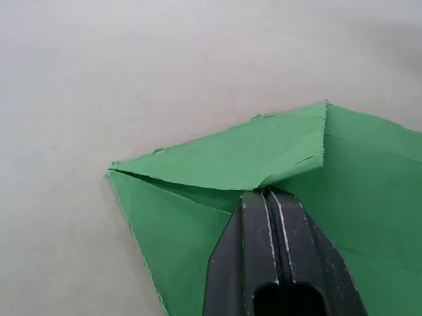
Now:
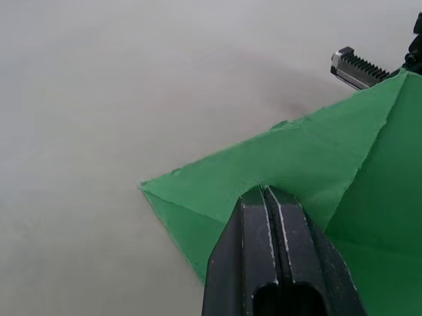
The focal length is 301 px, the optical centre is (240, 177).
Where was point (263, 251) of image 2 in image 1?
on the gripper
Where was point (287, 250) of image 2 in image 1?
on the gripper
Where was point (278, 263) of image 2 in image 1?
on the gripper
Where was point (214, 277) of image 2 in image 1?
on the gripper
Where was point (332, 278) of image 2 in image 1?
on the gripper
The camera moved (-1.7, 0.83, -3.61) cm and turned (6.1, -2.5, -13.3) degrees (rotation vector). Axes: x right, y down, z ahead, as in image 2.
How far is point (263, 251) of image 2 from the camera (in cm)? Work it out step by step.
Match in image 1: it moves with the camera, so can't triangulate
Depth by eye ≈ 6.3 cm
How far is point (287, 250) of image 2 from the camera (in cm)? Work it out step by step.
Match in image 1: it moves with the camera, so can't triangulate
Depth by eye ≈ 6.3 cm
